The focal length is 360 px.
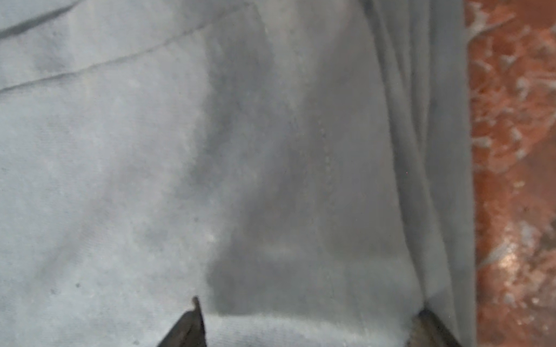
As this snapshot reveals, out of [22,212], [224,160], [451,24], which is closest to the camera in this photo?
[451,24]

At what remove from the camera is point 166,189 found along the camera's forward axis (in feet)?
0.324

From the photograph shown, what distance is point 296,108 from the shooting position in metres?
0.084

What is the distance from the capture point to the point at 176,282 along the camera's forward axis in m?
0.109

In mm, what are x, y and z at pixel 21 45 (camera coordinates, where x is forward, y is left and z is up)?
(94, 65, 31)

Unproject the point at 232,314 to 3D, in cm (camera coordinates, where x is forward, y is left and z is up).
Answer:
(11.0, 1.2, -3.6)

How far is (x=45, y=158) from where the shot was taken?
0.106 meters

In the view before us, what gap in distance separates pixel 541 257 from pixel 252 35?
0.272 feet

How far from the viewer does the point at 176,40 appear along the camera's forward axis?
0.082 meters

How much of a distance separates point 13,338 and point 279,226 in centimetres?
10.0

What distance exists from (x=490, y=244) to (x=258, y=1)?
7.7 centimetres

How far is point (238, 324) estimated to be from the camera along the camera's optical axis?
11.1 centimetres

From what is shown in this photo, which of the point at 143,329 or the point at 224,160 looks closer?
the point at 224,160

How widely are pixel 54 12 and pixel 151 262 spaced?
6.6 cm

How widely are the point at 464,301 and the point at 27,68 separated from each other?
12.4 cm

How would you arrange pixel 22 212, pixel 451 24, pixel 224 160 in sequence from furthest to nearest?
pixel 22 212 > pixel 224 160 > pixel 451 24

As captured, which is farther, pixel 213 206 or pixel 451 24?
pixel 213 206

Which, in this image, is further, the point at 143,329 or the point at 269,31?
the point at 143,329

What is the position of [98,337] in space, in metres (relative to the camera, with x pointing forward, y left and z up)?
(0.121, 0.053, -0.045)

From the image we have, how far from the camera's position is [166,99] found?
8.9cm

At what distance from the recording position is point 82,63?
9.1cm

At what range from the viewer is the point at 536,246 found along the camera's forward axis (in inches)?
3.32

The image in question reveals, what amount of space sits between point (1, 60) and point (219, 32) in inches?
2.39
